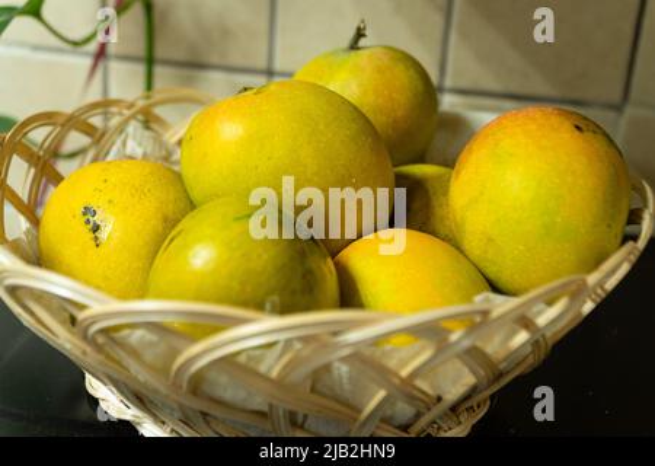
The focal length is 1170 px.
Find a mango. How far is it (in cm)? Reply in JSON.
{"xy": [539, 197], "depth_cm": 54.2}
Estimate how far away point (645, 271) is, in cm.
76.2
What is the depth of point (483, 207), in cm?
55.8
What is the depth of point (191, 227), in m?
0.521
